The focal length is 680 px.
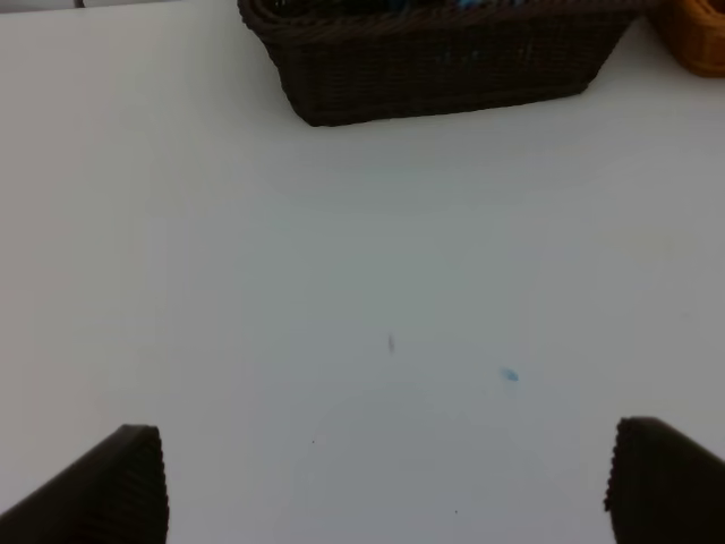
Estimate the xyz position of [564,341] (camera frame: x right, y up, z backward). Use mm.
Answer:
(120, -40, -422)

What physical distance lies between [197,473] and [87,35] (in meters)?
0.447

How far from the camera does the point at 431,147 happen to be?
53.9cm

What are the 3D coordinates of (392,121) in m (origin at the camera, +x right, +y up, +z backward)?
(0.019, 0.125, -0.558)

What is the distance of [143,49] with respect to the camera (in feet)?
2.028

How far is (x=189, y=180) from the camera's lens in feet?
1.679

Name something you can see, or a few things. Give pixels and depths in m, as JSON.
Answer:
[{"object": "dark basket", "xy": [442, 68], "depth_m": 0.513}, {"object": "tan basket", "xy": [696, 33], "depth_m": 0.567}]

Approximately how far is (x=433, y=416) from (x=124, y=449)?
29.6cm

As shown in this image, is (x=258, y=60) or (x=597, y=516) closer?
(x=597, y=516)

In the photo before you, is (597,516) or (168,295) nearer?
(597,516)

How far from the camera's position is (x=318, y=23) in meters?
0.462

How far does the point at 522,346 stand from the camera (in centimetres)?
42.0

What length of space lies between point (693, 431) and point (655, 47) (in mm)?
393

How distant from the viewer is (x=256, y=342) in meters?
0.420

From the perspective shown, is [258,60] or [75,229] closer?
[75,229]

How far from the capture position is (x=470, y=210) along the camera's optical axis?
495 mm

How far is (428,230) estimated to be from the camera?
18.98 inches

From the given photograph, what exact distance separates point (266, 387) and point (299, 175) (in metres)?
0.182
